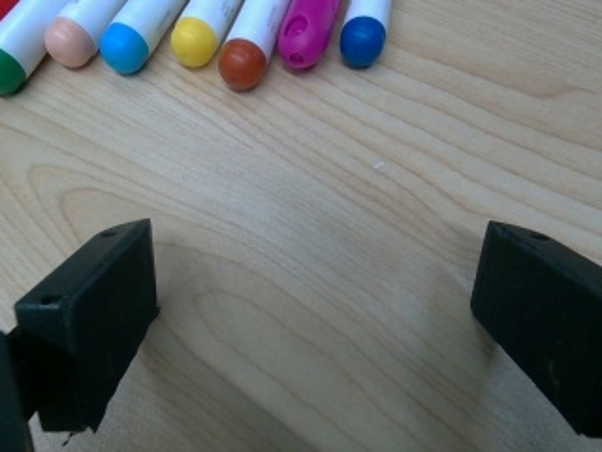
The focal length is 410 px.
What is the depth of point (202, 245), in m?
0.110
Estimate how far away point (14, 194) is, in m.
0.118
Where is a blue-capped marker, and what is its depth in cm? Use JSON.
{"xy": [364, 31], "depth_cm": 13.1}
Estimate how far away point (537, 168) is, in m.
0.121
